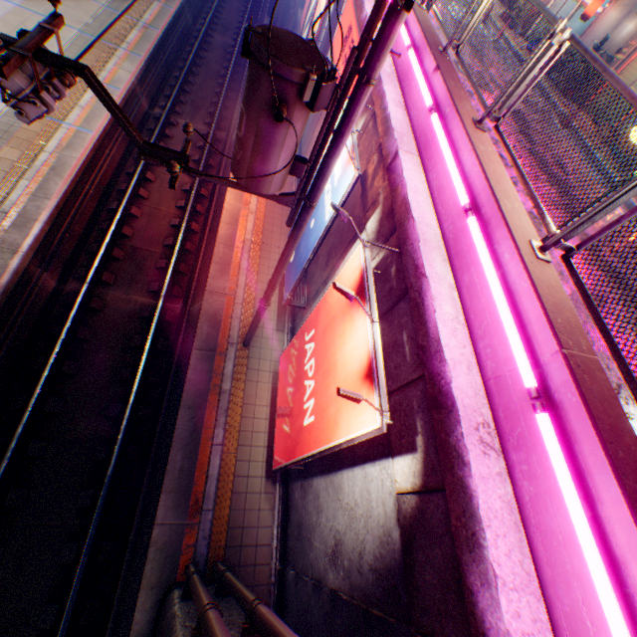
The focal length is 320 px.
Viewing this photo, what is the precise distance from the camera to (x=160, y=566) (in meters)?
6.36

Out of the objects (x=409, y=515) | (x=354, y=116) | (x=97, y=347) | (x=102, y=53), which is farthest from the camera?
(x=102, y=53)

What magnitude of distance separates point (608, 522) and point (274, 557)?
6961mm

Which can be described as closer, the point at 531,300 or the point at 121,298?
the point at 531,300

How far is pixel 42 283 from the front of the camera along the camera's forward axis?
884 cm

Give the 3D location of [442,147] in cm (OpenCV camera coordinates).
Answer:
(177, -243, 454)

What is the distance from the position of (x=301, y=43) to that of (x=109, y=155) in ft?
38.4

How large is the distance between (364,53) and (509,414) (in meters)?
4.08

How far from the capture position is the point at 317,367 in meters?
5.39

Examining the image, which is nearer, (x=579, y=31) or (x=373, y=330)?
(x=373, y=330)

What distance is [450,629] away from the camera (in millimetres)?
2811

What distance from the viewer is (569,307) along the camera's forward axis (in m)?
3.14

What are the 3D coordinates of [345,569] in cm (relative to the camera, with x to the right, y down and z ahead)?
(40, 365, 463)

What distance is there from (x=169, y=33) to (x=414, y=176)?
786 inches

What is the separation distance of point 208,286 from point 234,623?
7900 millimetres

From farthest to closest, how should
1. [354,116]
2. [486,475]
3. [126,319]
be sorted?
[126,319] > [354,116] > [486,475]

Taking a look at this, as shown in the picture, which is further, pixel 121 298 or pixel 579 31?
pixel 579 31

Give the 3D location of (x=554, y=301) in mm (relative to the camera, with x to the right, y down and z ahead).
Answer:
(2292, -169, 3088)

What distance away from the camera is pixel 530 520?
2.70m

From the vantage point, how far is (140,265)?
420 inches

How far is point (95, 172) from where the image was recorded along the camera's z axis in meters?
11.1

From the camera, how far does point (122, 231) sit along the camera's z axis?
428 inches

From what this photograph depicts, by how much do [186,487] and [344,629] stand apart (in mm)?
4355
